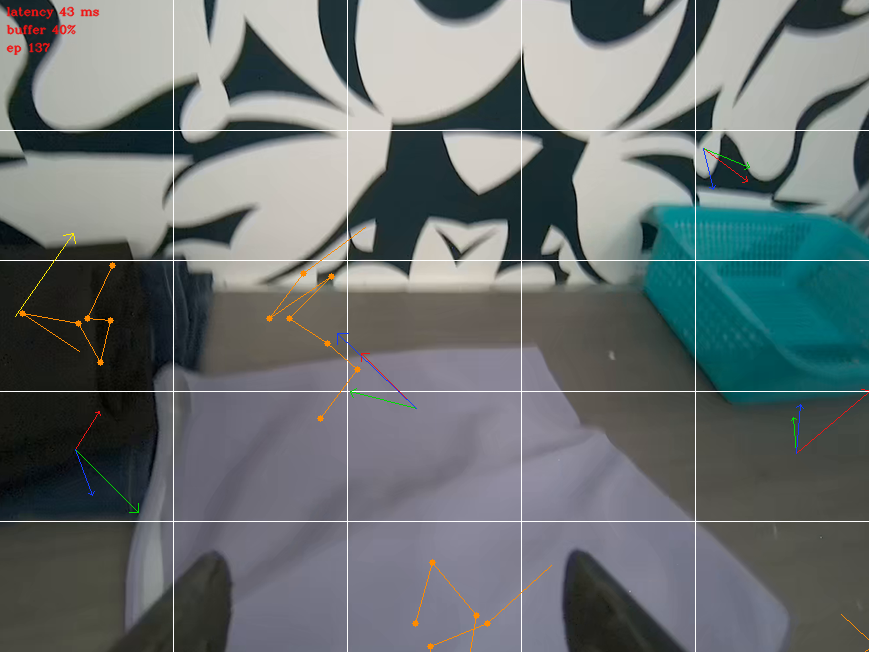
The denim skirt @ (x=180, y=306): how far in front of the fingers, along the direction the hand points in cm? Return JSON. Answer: {"result_cm": 31.8}
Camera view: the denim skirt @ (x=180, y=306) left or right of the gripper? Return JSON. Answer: {"result": "left"}
